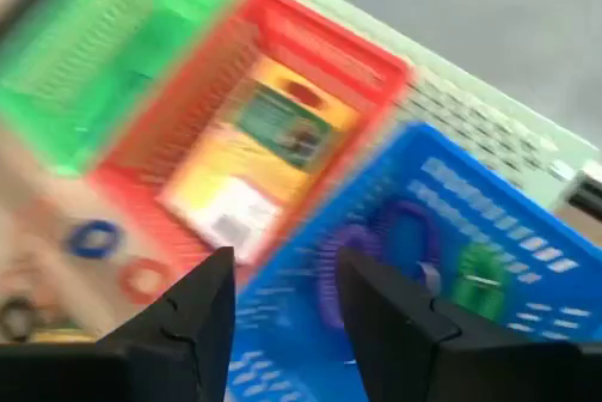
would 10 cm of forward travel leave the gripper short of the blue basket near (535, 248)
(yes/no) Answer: No
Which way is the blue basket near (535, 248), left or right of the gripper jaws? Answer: Right
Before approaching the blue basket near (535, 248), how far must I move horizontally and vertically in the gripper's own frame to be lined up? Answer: Right by 11.4 cm; down by 2.8 cm
